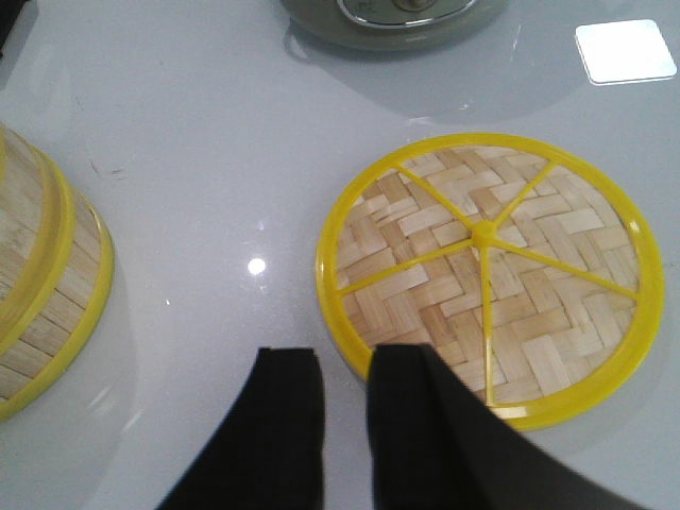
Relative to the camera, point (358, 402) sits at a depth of 13.1 inches.
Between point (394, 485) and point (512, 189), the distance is 12.1 inches.
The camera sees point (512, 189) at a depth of 14.1 inches.
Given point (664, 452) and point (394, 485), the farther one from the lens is point (664, 452).
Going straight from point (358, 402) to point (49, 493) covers 7.8 inches.
